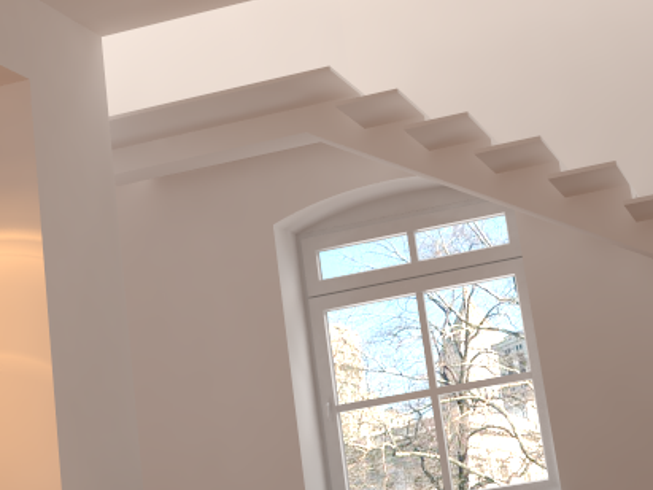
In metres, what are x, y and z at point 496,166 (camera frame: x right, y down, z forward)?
(0.77, -0.36, 6.37)

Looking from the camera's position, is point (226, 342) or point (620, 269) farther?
point (226, 342)

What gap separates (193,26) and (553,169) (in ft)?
8.15

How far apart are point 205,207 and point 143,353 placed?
0.85m

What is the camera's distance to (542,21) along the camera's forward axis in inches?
285

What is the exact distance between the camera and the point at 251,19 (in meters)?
7.80

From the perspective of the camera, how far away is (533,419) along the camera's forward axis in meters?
9.07

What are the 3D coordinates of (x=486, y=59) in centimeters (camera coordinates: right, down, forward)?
(84, -97, 732)

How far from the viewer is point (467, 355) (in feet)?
30.4

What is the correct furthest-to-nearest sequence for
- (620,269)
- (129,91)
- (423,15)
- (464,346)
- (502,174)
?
(464,346)
(129,91)
(423,15)
(620,269)
(502,174)

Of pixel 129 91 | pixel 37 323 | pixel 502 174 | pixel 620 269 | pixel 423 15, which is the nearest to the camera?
pixel 37 323

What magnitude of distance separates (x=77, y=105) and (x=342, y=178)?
1.69 metres

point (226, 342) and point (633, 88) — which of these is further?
point (226, 342)

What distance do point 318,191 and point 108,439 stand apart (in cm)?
202

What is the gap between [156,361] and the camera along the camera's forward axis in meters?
7.68

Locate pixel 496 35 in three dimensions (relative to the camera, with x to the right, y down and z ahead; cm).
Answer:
(89, -110, 732)

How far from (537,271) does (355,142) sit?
45.5 inches

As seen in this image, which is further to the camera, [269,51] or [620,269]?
[269,51]

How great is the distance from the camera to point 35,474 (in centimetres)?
566

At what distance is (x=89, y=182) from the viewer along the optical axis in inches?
248

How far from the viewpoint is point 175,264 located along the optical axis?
7727mm

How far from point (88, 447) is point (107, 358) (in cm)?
44

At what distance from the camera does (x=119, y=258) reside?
6450 mm
